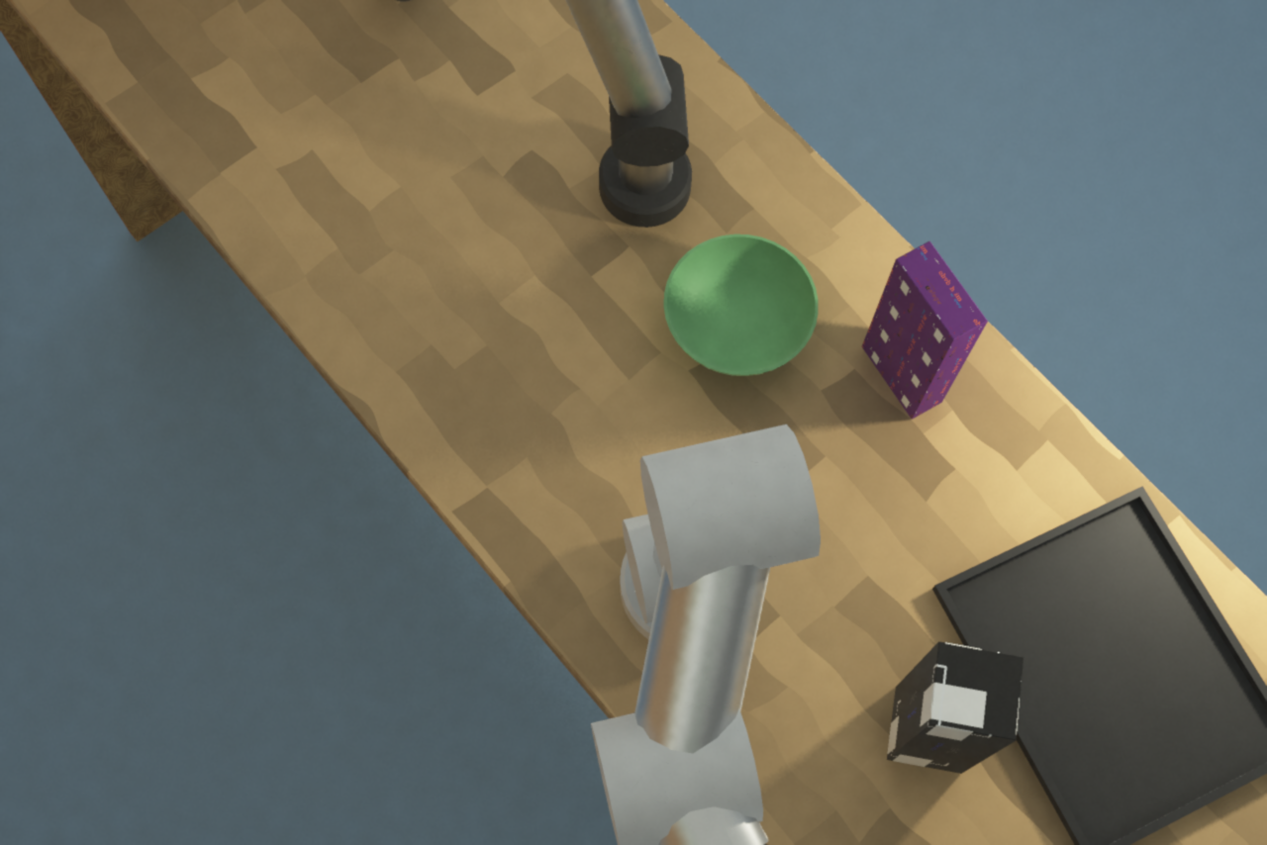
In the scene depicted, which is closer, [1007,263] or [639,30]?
[639,30]

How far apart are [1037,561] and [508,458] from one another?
0.504m

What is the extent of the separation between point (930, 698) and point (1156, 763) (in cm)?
30.0

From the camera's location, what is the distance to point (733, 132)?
1.563m

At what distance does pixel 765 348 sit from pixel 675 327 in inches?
3.64

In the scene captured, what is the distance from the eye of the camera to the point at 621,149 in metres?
1.391

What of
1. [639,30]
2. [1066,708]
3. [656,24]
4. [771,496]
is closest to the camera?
[771,496]

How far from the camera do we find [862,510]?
1.422 metres

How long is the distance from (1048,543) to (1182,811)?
26.1 centimetres

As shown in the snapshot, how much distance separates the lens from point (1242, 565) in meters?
2.176

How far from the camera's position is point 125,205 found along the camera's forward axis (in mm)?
2242

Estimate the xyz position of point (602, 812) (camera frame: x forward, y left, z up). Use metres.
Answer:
(2.044, 0.042, -0.528)

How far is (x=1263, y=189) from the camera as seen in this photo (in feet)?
7.848

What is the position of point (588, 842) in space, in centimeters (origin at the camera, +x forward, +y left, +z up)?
(203.0, 6.0, -56.4)

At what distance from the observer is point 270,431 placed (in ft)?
7.310

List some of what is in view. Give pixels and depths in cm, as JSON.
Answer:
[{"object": "bowl", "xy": [740, 305], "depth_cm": 149.0}]

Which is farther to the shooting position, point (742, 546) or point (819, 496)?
point (819, 496)

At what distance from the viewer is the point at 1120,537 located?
1.413 metres
